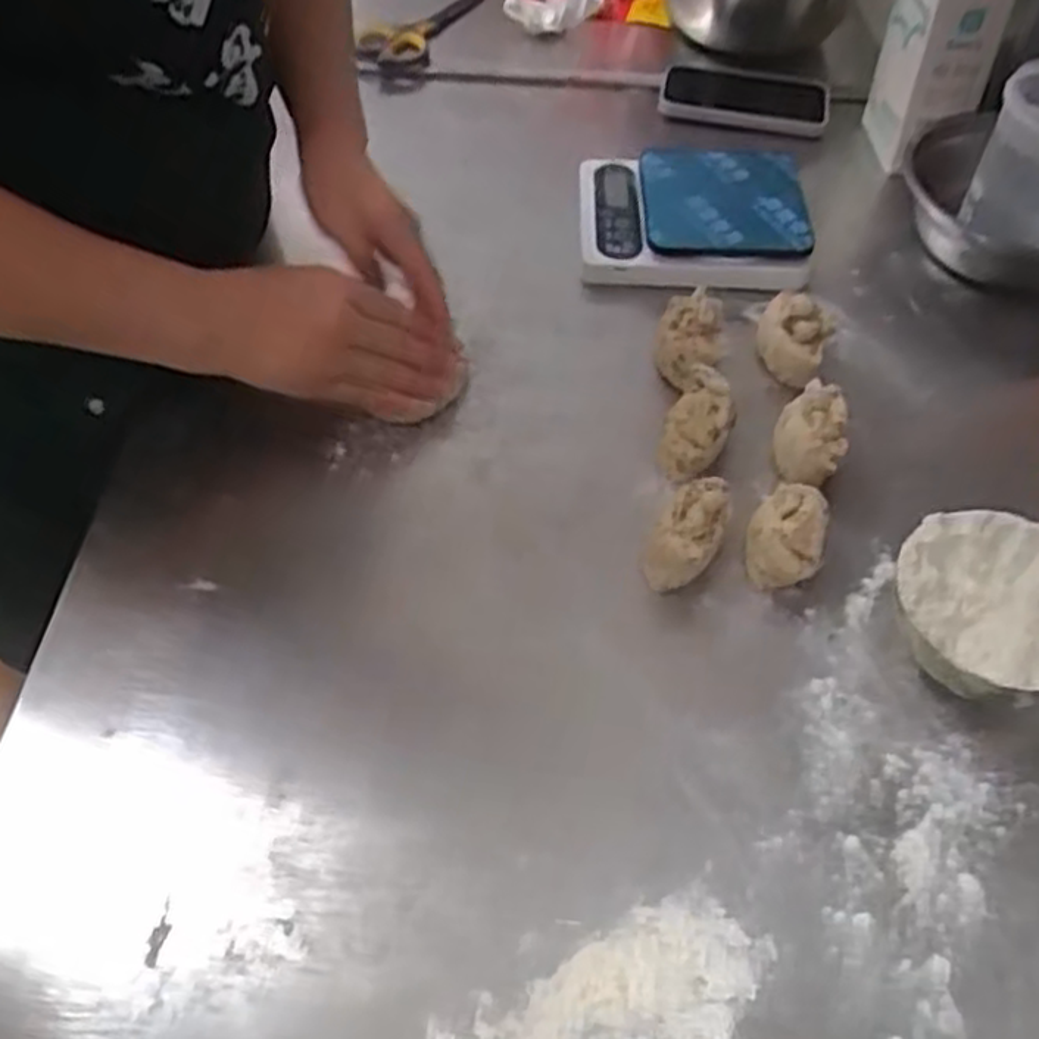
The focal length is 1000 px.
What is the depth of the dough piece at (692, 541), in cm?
57.9
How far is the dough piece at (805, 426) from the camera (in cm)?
63.6
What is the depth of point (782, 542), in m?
0.560
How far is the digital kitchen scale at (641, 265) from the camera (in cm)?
78.4
